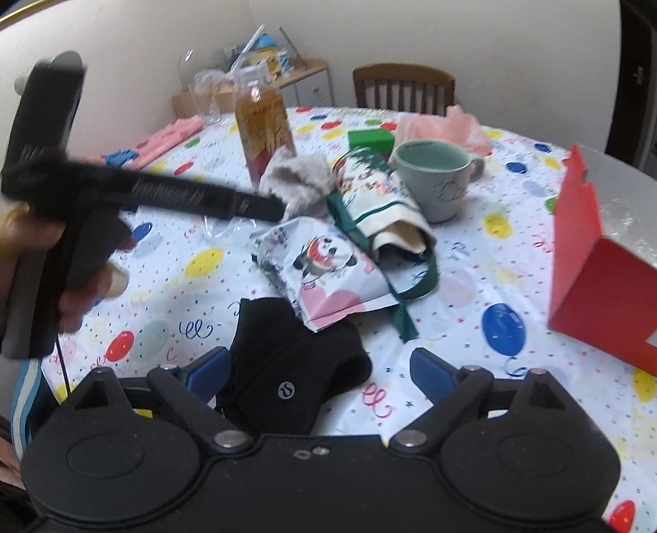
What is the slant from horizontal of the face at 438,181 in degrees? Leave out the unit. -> 89
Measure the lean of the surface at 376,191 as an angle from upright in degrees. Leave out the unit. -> 77
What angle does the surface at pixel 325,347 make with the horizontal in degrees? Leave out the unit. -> 7
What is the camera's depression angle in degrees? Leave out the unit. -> 45
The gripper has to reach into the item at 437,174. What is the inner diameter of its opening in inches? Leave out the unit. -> 3
